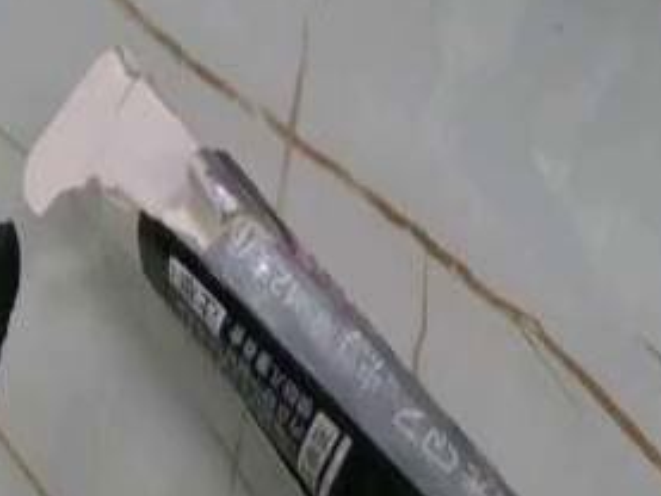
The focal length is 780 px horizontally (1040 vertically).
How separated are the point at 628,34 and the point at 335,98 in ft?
0.50

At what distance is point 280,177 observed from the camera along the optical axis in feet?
0.63

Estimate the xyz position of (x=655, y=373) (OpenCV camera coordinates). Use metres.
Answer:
(0.081, 0.023, 0.201)

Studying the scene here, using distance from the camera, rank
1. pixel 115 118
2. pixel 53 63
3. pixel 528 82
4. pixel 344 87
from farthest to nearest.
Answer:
pixel 528 82
pixel 344 87
pixel 53 63
pixel 115 118

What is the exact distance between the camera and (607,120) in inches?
10.52

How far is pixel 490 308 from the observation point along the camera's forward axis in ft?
0.63

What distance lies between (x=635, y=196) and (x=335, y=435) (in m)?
0.15

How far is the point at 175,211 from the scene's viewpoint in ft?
0.46

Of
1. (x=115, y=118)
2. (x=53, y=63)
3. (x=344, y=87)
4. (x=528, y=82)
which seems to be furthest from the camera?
(x=528, y=82)

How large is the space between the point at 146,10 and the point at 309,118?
51 mm

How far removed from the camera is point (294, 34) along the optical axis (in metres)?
0.23

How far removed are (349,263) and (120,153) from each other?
0.06m

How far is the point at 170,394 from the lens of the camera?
0.480 ft

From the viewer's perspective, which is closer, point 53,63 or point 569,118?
point 53,63

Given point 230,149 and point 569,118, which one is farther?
point 569,118

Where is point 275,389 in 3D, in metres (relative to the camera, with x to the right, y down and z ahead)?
(-0.010, 0.018, 0.131)

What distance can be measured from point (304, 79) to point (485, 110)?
0.06 m

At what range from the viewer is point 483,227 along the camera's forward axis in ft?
0.69

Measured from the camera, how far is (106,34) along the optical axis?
0.659 feet

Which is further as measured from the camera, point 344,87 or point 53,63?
point 344,87

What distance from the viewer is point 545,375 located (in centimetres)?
18.6

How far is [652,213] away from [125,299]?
16.6 centimetres

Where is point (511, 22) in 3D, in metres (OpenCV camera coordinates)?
(0.065, -0.061, 0.284)
